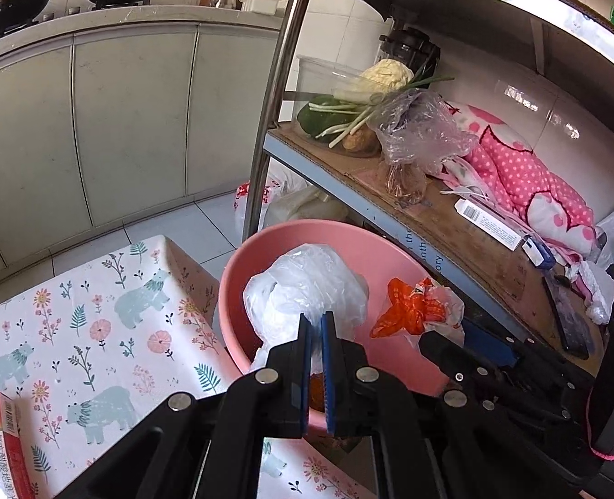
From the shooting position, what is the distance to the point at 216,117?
90.1 cm

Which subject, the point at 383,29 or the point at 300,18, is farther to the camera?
the point at 383,29

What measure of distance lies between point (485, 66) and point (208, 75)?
0.826m

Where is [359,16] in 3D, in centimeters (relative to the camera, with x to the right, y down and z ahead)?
(15.6, -74.0, 65.2)

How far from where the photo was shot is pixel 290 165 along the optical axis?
1.694ft

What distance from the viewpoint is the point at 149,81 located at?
25.15 inches

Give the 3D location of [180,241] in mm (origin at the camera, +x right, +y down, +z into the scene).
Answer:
(-460, -30, 952)

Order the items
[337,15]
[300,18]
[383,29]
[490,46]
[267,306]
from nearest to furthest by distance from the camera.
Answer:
[267,306] → [300,18] → [490,46] → [383,29] → [337,15]

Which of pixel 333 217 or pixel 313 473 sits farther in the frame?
pixel 333 217

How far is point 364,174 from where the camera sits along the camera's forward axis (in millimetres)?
448

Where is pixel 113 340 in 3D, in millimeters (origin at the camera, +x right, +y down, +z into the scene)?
(-167, 77, 190)

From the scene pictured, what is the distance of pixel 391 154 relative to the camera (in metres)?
0.386

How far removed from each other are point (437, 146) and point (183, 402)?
444mm

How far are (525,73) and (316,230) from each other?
64.5 cm

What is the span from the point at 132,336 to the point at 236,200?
0.809 meters

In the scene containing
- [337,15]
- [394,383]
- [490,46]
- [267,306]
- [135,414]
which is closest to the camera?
[394,383]

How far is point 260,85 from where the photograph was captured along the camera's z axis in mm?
932

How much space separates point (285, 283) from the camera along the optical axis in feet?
0.446

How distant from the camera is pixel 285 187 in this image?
854 mm

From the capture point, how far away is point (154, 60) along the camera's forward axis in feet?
1.978

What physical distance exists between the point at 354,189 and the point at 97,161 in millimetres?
800

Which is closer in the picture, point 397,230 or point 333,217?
point 397,230

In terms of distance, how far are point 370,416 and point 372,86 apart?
0.450m
